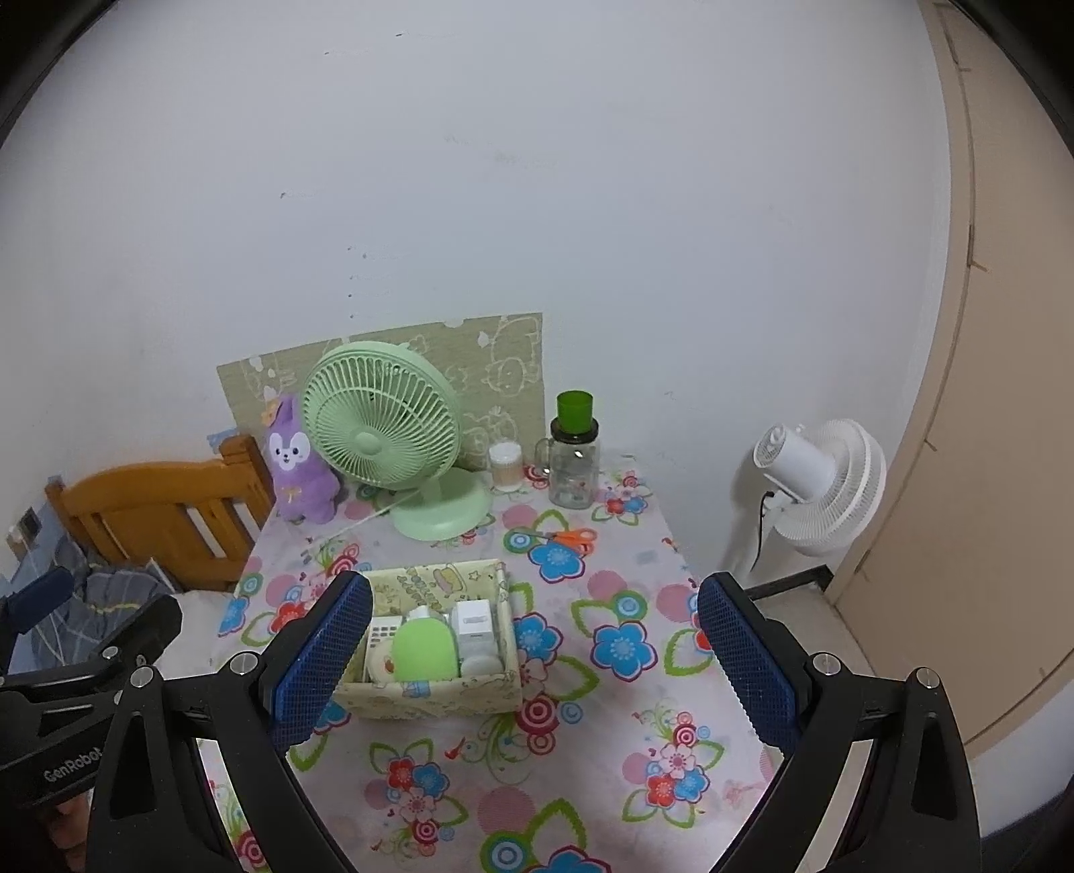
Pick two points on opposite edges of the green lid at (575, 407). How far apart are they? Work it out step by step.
Actual size: about 6.3 cm
Endpoints: (575, 390), (575, 434)
Apparent size = 434 - 390 = 44 px
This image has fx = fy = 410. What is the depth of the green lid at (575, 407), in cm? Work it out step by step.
Depth = focal length * actual size / apparent size = 410 * 6.3 / 44 = 58.7 cm
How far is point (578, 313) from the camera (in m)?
0.64
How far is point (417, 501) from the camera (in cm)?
66.5
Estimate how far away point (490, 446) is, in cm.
75.7
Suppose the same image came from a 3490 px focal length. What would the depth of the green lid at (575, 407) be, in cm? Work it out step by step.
Depth = focal length * actual size / apparent size = 3490 * 6.3 / 44 = 499.7 cm
